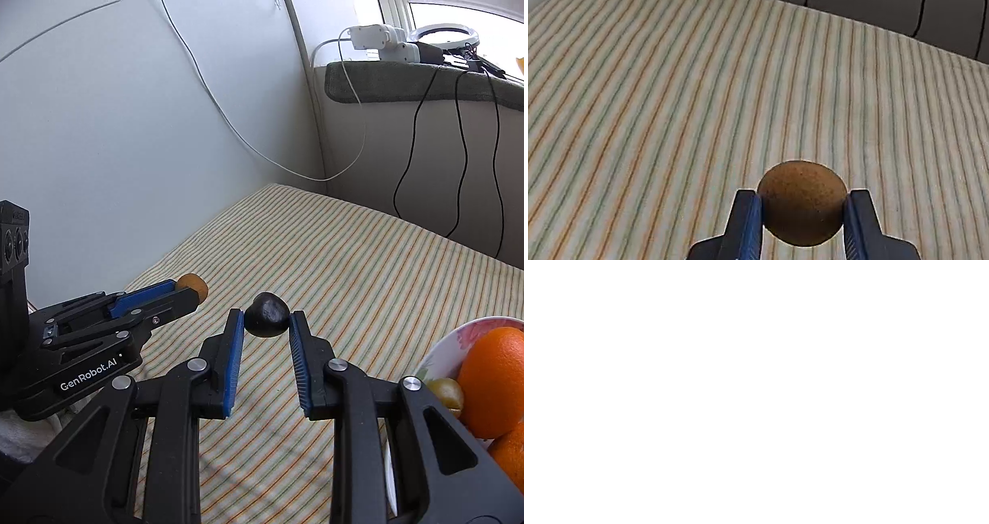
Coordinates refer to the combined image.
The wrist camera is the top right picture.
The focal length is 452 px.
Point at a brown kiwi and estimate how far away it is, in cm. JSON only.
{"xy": [801, 204], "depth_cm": 11.6}
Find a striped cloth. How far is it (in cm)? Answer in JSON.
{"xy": [607, 114], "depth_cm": 23.0}
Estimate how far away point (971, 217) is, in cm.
23.6
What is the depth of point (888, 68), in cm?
32.1
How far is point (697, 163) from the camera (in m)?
0.223
